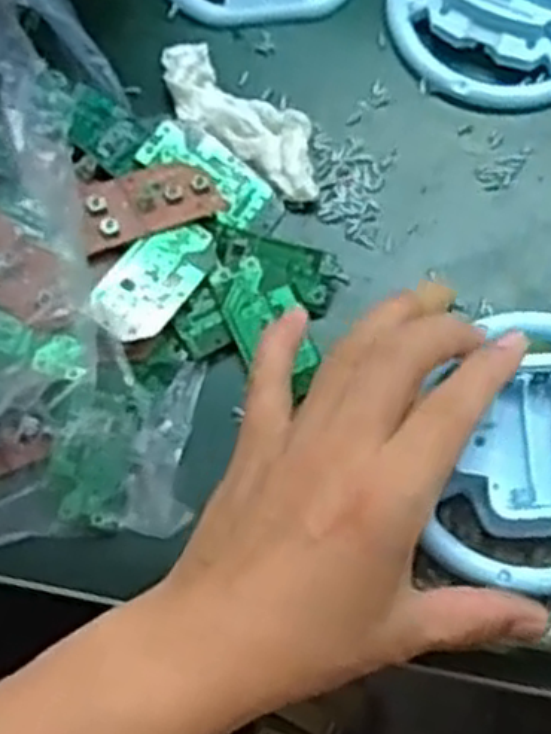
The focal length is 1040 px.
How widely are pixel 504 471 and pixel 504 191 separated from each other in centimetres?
14.6

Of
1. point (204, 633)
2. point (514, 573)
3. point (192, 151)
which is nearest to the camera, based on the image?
point (204, 633)

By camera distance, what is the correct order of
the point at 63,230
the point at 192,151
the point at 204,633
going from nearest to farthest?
1. the point at 204,633
2. the point at 63,230
3. the point at 192,151

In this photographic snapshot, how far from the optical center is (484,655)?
0.367 m

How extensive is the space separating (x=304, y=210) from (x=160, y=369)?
95 millimetres

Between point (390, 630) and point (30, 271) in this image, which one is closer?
point (390, 630)

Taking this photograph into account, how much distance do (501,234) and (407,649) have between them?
7.76 inches

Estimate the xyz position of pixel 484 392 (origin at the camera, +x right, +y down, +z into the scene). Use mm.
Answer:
(68, 8, 335)

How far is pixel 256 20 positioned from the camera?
0.490 meters

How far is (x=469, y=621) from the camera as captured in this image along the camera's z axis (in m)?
0.334

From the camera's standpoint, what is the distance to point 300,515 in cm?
32.0

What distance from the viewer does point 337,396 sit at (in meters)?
0.336

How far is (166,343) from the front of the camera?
1.413 ft

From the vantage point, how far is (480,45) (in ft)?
1.532

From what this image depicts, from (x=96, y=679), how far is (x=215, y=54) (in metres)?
0.295

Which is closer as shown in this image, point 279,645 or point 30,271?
point 279,645

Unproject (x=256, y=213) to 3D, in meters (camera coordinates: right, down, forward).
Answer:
(-0.007, -0.064, 0.453)

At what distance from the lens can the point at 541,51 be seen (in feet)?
1.505

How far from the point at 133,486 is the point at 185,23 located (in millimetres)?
219

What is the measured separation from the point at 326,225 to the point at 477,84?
94 mm

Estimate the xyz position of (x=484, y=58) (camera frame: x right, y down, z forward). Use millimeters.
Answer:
(94, -136, 469)

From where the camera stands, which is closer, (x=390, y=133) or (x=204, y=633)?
(x=204, y=633)

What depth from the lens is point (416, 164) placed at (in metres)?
0.459
